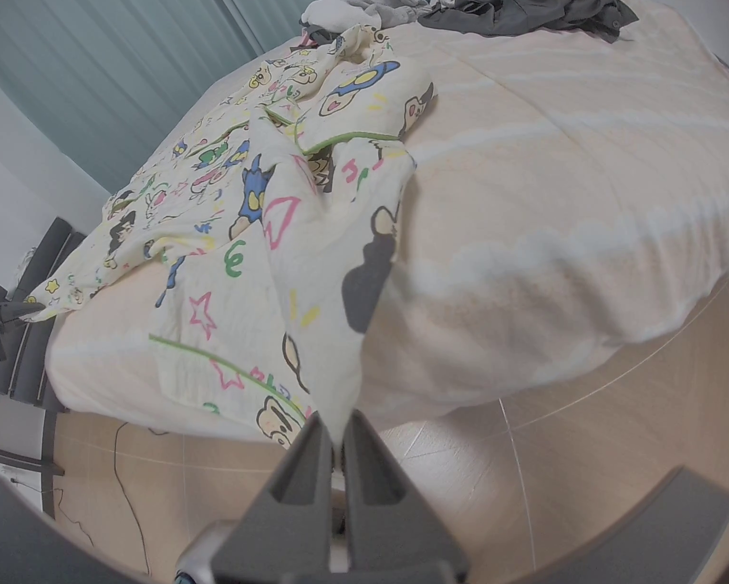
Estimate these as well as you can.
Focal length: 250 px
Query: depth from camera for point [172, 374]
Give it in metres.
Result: 0.119 m
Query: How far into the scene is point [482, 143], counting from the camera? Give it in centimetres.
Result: 12.0 cm
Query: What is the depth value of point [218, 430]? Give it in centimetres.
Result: 14.4 cm
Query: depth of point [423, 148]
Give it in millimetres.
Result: 130 mm
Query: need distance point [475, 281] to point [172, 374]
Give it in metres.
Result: 0.172 m
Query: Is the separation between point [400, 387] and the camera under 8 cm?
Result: no
